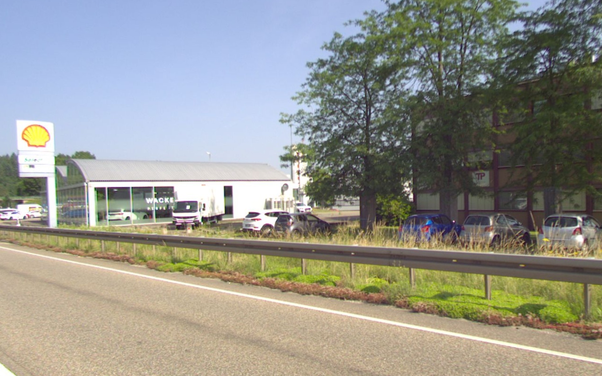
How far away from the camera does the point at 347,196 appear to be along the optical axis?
28.1m

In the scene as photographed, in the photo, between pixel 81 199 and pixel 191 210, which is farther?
pixel 81 199

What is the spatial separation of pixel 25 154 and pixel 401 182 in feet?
77.0

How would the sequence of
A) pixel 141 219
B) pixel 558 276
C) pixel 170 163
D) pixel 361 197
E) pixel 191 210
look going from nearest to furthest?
1. pixel 558 276
2. pixel 361 197
3. pixel 191 210
4. pixel 141 219
5. pixel 170 163

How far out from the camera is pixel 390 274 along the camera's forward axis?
8.90m

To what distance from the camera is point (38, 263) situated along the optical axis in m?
15.4

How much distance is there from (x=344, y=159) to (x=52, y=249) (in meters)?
15.2

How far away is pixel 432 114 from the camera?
24.3 metres

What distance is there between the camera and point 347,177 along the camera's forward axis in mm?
28398

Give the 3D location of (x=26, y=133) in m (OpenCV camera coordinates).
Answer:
(-16.98, -3.26, 31.46)

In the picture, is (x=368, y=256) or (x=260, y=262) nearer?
(x=368, y=256)

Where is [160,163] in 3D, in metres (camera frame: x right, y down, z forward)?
(-15.27, -2.62, 53.80)

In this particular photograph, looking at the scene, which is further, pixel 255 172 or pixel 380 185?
pixel 255 172

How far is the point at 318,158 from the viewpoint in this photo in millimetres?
29840

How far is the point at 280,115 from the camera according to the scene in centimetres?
2850

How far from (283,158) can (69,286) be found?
21.3 metres

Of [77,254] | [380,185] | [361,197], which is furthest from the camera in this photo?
[361,197]

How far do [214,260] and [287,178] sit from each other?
142 ft

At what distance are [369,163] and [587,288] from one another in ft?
74.5

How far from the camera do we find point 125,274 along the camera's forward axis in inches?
474

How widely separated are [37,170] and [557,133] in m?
30.2

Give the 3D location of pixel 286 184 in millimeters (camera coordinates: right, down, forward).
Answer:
(-1512, -447, 53989)

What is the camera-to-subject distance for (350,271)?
8.45 meters
